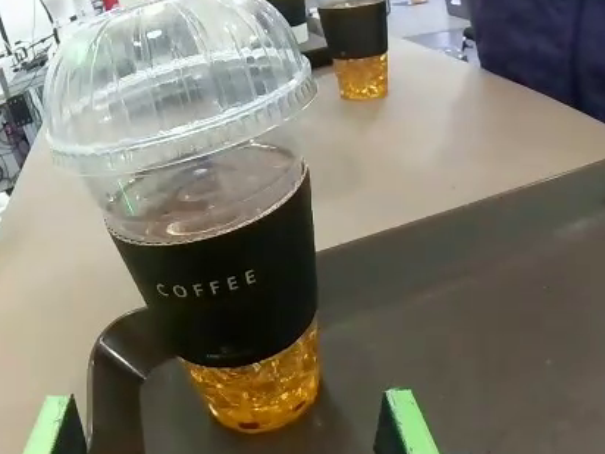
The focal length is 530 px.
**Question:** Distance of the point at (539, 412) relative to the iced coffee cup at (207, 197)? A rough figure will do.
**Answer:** About 0.17 m, straight-line.

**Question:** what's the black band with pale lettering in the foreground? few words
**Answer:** a cup sleeve

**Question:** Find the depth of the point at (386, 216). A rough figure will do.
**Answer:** Roughly 0.37 m.

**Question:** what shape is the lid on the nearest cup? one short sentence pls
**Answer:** The lid is a rounded dome with a ridged rim.

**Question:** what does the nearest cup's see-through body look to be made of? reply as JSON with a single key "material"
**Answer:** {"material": "clear plastic"}

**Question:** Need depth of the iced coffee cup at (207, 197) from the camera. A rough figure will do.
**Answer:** Close to 0.15 m.

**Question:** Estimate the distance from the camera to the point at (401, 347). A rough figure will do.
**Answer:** Depth: 0.26 m.

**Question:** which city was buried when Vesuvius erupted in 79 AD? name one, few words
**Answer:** Pompeii

